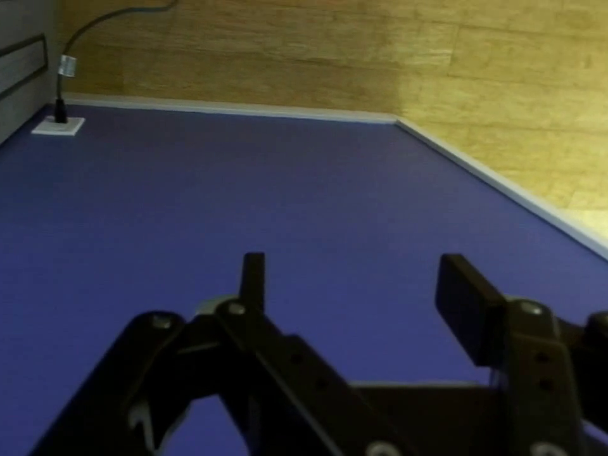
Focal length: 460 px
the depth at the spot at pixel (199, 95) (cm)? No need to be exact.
127 centimeters

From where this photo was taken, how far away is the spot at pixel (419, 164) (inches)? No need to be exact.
41 inches

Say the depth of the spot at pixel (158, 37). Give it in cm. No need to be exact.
118 centimeters

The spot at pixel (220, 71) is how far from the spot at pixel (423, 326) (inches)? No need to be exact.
40 inches

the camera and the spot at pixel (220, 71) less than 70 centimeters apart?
Nope

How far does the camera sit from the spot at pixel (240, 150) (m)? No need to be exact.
0.95 meters

